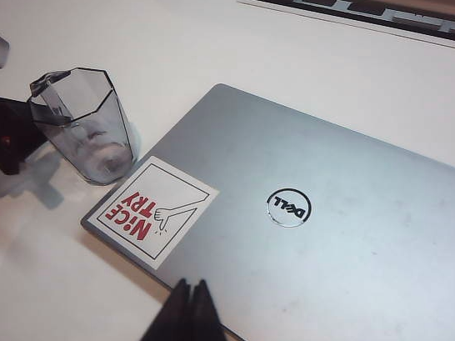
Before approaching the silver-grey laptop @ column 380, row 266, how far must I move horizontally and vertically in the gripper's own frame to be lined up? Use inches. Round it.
right by 5, down by 6

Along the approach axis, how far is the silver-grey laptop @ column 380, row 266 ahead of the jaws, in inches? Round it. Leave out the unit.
6

